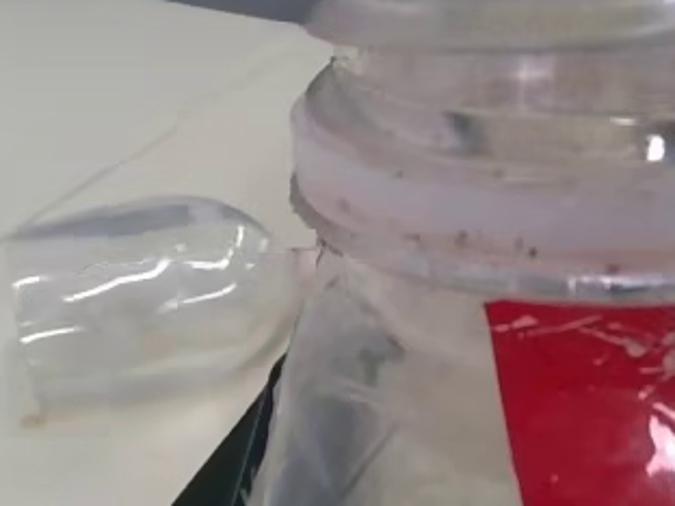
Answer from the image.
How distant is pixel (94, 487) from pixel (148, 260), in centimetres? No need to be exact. 8
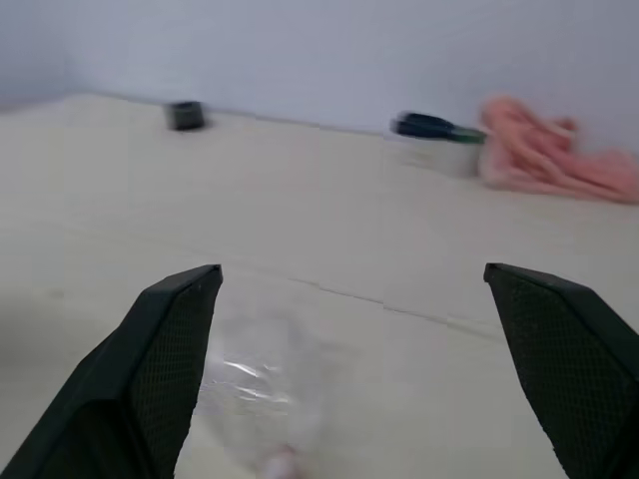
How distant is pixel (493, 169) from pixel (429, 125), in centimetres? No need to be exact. 10
